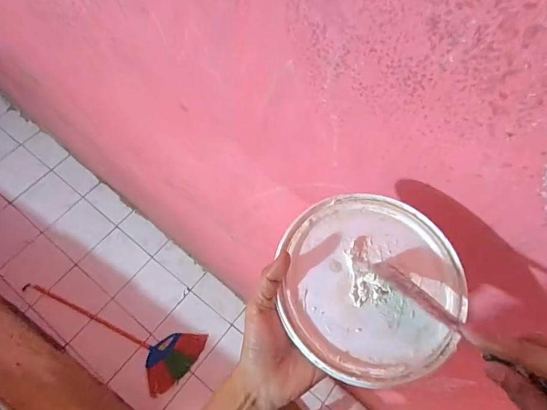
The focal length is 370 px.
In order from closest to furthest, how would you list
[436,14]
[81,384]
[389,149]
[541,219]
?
[436,14], [541,219], [389,149], [81,384]

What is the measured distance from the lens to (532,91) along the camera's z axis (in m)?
0.284

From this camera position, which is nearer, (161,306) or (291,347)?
(291,347)

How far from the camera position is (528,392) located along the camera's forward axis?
0.257 meters

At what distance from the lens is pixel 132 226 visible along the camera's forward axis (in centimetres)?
232.9

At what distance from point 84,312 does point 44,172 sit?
0.954 metres

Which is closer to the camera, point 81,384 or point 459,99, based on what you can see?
point 459,99

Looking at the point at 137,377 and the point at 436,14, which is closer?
the point at 436,14

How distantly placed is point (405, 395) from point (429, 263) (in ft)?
5.411

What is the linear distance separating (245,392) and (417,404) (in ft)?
5.480

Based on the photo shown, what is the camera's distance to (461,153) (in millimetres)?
371

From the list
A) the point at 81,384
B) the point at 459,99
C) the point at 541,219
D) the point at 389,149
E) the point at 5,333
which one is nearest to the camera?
the point at 459,99

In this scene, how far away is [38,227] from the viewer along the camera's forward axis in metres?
2.333

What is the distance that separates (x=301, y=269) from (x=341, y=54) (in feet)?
0.727

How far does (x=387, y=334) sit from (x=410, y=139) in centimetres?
20.6

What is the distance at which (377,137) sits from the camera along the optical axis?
439 millimetres

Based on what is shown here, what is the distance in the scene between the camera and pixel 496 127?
32.3 centimetres

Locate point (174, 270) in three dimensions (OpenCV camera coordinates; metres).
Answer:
(-0.584, 0.390, 2.211)

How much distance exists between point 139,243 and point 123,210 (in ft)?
0.891

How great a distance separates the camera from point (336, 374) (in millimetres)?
312

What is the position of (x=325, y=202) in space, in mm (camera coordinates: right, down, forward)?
(54, -3, 387)

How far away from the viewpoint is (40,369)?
4.925 ft

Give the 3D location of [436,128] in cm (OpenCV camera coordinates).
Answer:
(16.2, -7.5, 37.1)
